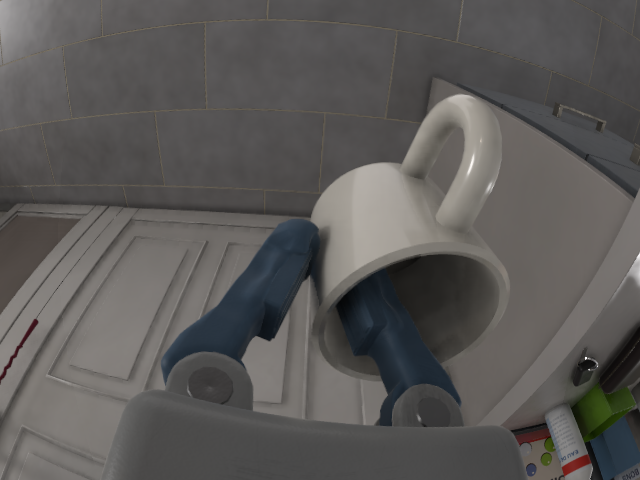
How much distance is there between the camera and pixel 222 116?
1055 mm

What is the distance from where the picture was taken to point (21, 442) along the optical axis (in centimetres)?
43.6

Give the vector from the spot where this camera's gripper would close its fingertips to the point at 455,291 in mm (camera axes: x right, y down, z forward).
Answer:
(56, 18, 7)

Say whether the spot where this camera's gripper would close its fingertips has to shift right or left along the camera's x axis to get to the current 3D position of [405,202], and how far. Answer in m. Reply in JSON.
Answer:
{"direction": "right", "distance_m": 0.026}

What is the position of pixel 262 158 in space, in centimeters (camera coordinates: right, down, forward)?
(-20.4, -28.9, 114.7)

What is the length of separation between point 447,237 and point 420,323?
0.209ft

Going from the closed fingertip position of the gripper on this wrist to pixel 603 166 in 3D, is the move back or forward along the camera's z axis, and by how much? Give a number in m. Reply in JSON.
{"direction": "forward", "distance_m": 0.210}

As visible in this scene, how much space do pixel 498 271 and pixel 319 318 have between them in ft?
0.182

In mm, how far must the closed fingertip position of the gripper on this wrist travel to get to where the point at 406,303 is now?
53

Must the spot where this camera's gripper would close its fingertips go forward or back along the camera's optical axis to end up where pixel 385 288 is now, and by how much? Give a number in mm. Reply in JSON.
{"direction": "back", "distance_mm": 20}

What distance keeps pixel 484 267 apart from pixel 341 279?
5.3cm

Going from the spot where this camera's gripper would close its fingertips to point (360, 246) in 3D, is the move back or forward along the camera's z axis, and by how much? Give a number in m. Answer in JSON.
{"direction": "back", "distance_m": 0.031}

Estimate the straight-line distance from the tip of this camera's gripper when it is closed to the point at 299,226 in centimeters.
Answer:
1.9

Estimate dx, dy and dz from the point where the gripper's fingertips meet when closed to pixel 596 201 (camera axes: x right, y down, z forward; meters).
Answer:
(0.360, -0.053, 0.204)

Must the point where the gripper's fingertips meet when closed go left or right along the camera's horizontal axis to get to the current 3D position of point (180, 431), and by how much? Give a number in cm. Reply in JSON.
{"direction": "left", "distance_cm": 2.0}

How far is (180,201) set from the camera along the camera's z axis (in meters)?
1.247

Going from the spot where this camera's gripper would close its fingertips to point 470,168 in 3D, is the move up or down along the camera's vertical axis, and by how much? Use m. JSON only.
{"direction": "up", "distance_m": 0.022}

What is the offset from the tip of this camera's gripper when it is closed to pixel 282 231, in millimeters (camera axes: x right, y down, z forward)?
(-12, -6, -16)

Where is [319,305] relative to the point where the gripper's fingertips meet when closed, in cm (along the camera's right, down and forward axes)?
(-0.1, 1.5, -2.9)

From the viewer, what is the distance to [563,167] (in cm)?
39.5
